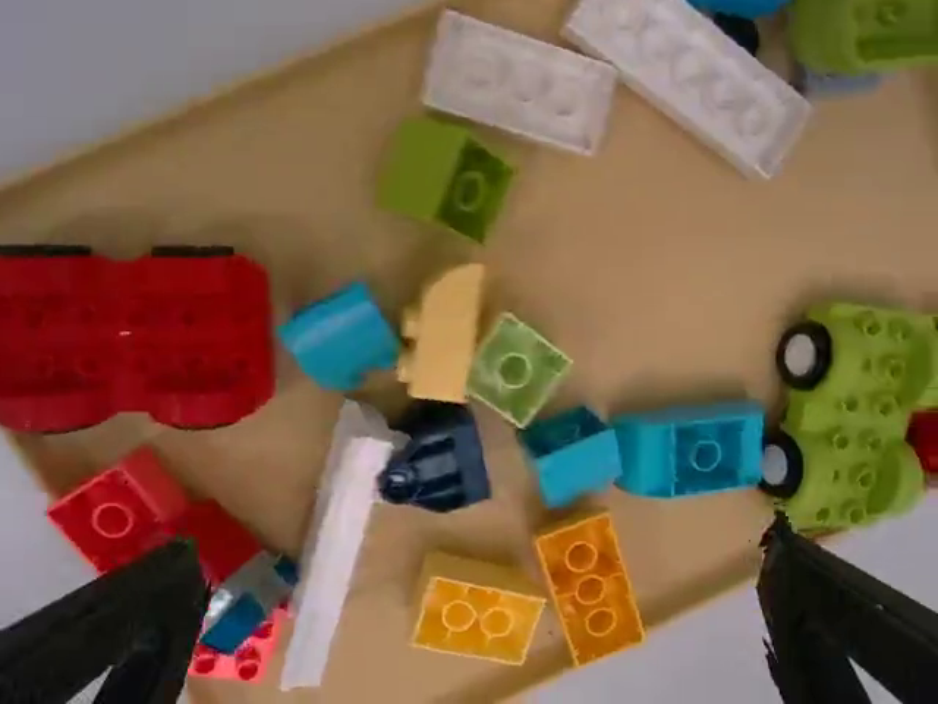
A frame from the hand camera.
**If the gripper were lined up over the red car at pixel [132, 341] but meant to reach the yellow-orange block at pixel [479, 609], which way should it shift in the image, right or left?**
right

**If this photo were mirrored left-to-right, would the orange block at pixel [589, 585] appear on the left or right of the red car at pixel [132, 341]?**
left

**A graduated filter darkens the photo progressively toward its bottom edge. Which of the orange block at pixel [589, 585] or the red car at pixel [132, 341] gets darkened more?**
the orange block

